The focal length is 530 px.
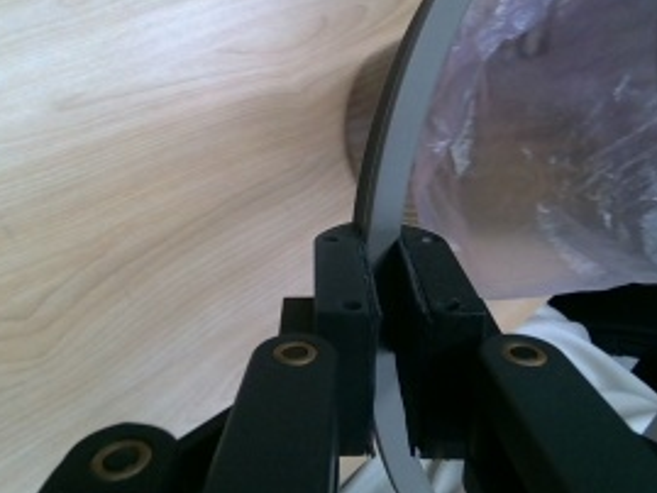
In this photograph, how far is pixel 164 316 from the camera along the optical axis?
1.183 ft

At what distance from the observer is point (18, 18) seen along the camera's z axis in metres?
0.308

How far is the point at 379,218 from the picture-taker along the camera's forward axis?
105mm

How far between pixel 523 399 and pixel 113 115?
335 mm

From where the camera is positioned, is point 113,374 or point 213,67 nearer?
point 113,374

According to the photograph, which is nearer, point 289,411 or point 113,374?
point 289,411

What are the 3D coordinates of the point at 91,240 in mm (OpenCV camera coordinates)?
(-149, -4, 334)

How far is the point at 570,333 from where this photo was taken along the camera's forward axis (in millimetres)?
594

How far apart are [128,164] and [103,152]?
1.6 centimetres

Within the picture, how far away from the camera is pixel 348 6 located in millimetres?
431

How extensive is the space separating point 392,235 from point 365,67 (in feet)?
1.195

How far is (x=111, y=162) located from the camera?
338 millimetres

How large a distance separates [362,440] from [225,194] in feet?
1.036

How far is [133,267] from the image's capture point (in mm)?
348

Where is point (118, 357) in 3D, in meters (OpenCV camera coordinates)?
(-0.137, 0.072, 0.345)

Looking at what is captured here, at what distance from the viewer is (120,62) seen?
1.113 feet

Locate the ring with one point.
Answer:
(387,181)

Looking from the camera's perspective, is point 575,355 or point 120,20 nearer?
point 120,20
